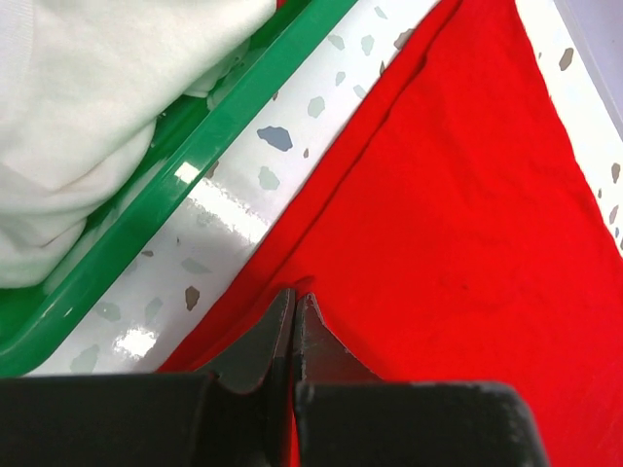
- How long would a straight line from pixel 113,28 to pixel 513,139 be (metres)? Just the number.
= 0.26
- What's the camera's distance to pixel 238,298 (metres)? Just the number.
= 0.20
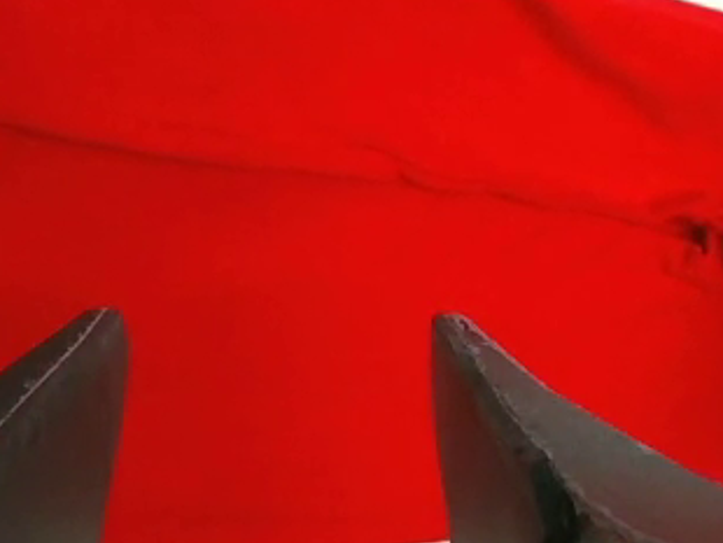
- How long would a straight line from pixel 640,367 to pixel 89,36 be (metres)? Just the number.
= 0.27
- What's the camera's distance to pixel 318,250 (metres)? Just the number.
= 0.31
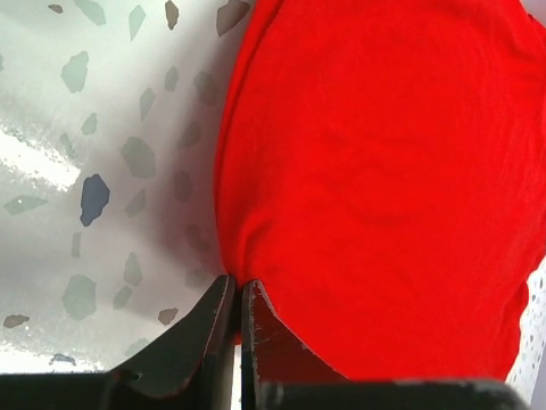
- How long would a straight line from pixel 496,228 to pixel 518,228 be (metres)? Just the number.
= 0.07
- What's the camera's distance to pixel 91,343 (metres)? Just the number.
= 0.19
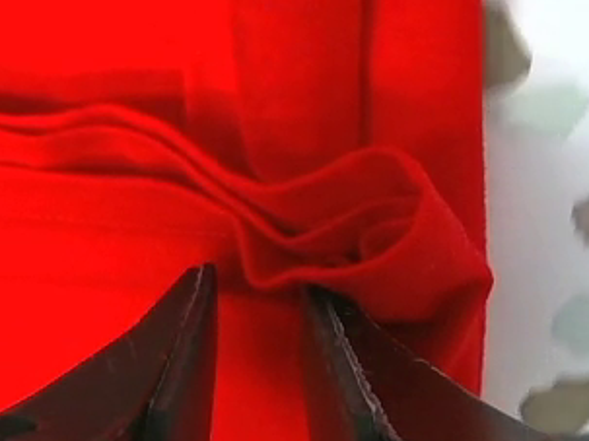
- How long would a straight line from pixel 317,292 to pixel 140,296 be (metres)? Just the number.
= 0.05
- What's the camera's distance to pixel 494,125 (metres)? Just the number.
= 0.13
